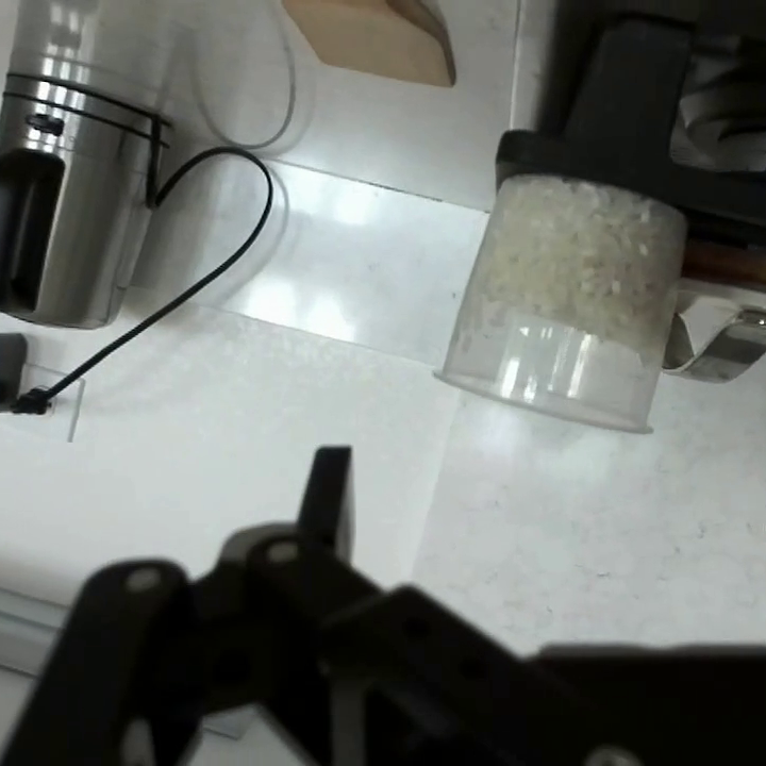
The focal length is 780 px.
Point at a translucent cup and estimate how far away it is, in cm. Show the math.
Pixel: (570, 299)
Edge pixels: (542, 410), (592, 183)
Span in the image = √((592 - 542)² + (410 - 183)²) = 232 px
Physical span ≈ 6.3 cm
Distance = focal length × physical span / span in the image = 780 × 6.3 / 232 = 21.2 cm
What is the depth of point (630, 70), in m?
0.201
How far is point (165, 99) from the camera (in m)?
0.568
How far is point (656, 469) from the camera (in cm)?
72.9
